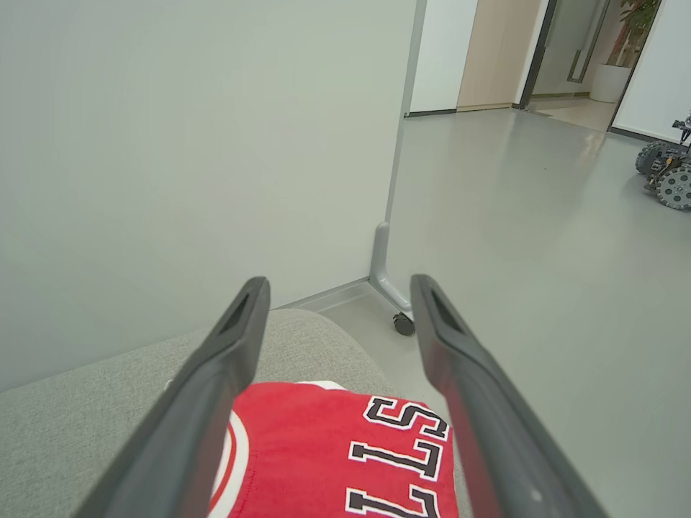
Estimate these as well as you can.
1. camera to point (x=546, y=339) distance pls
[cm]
92.4 cm
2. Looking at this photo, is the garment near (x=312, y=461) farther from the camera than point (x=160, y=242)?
nope
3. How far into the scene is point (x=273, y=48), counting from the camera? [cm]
56.7 cm
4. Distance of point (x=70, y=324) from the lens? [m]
0.605 m
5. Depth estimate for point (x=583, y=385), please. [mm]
811 mm
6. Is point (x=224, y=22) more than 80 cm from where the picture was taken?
nope
